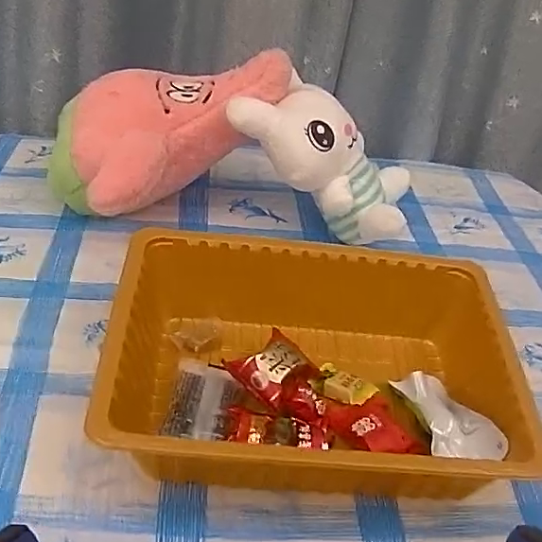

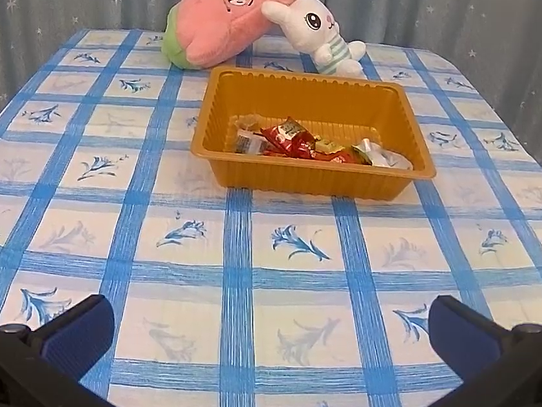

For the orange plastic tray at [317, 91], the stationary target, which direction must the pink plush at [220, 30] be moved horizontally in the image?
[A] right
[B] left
A
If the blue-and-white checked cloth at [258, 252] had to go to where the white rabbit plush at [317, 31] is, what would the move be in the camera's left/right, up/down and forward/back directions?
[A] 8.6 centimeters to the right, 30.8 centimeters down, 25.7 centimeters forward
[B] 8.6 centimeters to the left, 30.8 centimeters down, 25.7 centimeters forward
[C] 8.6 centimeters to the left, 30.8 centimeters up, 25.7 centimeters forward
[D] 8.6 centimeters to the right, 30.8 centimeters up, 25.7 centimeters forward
D
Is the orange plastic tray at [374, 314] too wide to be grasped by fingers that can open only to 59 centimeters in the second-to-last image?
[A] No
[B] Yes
A
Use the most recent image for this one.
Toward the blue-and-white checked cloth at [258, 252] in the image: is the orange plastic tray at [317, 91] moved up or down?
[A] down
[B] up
A
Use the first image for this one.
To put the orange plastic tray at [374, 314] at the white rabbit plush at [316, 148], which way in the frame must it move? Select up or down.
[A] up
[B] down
A
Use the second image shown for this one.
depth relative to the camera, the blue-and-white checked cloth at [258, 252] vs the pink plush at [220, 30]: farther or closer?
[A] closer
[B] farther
A
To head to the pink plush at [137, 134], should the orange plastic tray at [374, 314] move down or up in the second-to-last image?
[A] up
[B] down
A
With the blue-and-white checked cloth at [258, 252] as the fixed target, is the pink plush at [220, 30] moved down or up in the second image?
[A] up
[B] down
B
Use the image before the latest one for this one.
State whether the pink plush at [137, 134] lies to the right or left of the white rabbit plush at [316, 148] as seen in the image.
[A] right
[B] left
B
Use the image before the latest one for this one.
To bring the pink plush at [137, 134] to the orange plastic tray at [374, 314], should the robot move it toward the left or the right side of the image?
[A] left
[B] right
B
